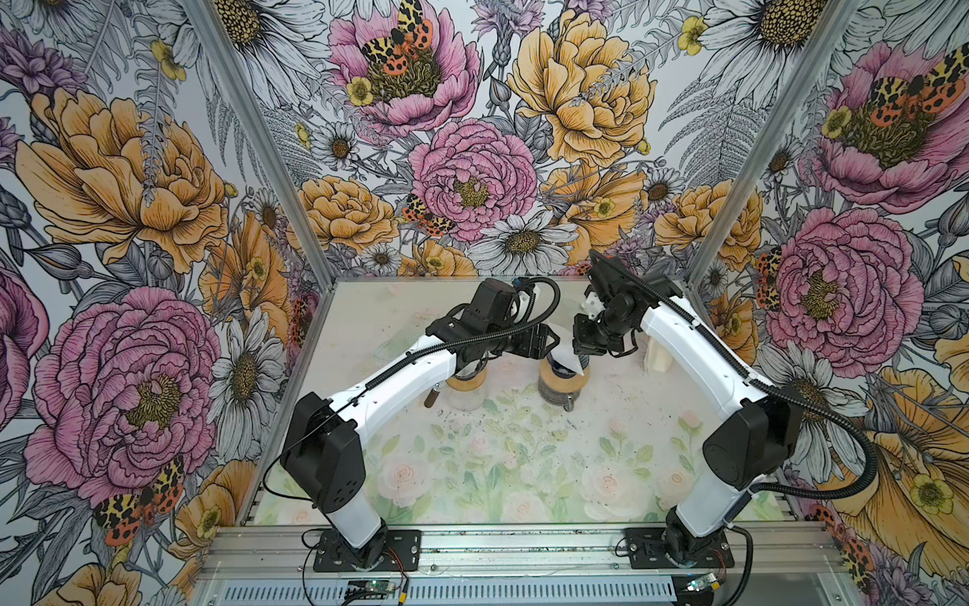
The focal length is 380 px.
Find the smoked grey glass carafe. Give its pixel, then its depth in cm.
(554, 397), 94.0 cm
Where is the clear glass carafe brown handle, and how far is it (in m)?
(463, 400), 0.960 m
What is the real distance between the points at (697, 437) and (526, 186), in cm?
75.7
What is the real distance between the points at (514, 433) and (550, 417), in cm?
9.8
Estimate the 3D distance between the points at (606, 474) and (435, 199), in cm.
81.8
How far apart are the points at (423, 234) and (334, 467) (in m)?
0.823
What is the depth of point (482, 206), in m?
1.079
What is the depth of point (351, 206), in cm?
107.6
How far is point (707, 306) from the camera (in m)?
1.216
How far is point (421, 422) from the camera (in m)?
0.932
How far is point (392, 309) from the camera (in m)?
1.166
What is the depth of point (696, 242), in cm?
117.8
